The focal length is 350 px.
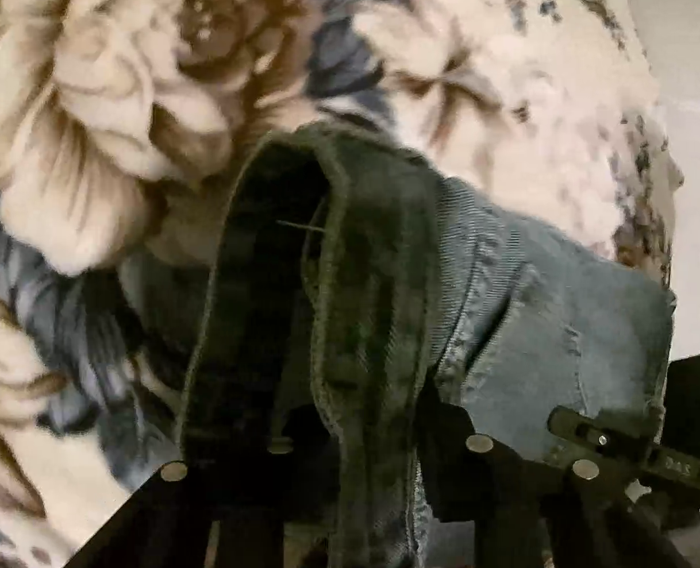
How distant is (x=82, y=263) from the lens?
0.096 metres

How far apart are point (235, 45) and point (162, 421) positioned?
0.492 feet

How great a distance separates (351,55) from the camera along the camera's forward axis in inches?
5.43

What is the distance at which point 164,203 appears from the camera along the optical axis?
11.4cm

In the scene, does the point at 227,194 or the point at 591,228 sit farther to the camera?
the point at 591,228

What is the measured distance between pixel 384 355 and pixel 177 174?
0.097 meters

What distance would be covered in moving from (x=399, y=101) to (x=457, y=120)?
3.5cm

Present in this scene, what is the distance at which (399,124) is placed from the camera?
14.9cm

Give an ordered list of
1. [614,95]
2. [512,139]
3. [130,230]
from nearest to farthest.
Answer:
[130,230]
[512,139]
[614,95]

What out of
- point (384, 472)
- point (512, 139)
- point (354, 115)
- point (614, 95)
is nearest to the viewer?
point (384, 472)

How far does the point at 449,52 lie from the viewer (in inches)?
6.26

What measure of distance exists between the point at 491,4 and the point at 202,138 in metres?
0.227

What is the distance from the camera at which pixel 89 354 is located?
9.8cm

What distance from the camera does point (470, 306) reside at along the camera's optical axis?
0.523 ft

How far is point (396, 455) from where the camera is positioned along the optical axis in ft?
0.293

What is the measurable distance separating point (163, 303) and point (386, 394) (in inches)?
3.31

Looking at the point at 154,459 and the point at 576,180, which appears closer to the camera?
the point at 154,459

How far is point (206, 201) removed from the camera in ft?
0.401

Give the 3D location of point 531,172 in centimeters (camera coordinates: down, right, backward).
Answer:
(-7.0, 11.3, -19.1)

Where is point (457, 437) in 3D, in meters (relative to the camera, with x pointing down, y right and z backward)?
(0.039, 0.026, -0.079)

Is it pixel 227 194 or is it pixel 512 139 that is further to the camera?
pixel 512 139

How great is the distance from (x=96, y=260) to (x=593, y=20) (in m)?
0.548

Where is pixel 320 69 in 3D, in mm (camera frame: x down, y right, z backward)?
(-94, -14, -133)
